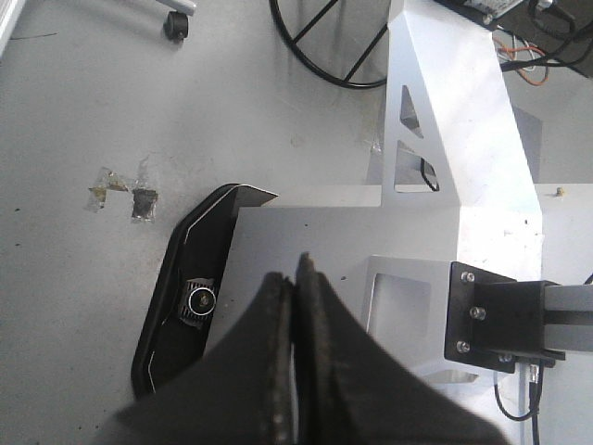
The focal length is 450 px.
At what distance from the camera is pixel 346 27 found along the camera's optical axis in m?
1.368

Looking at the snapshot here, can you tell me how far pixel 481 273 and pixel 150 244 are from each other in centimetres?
79.6

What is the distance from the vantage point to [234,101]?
3.804ft

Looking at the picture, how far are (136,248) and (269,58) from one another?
23.99 inches

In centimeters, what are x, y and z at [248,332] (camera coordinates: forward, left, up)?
(9.1, 1.0, -2.6)

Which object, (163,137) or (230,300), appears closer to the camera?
(230,300)

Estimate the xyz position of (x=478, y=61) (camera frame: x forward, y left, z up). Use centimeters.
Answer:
(43.8, -17.3, 13.4)

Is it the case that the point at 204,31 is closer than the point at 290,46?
Yes

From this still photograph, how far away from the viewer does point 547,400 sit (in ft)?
1.532

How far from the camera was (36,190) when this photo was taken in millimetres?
928

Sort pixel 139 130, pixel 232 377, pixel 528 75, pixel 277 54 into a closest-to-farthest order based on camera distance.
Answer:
pixel 232 377 → pixel 139 130 → pixel 277 54 → pixel 528 75

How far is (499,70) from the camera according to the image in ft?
1.476

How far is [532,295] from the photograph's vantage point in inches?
12.30

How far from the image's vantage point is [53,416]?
2.835ft

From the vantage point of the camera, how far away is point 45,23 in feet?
3.268

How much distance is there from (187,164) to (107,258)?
10.78 inches

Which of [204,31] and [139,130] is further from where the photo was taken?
[204,31]

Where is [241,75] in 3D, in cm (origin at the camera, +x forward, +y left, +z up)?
(118.2, 14.5, 32.8)

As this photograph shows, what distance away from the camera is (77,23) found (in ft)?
3.367

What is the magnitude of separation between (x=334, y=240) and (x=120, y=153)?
0.598 meters

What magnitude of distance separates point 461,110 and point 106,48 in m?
0.882

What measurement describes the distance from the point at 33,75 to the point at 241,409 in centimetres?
109.9

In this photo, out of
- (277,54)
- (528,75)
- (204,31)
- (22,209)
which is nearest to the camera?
(22,209)
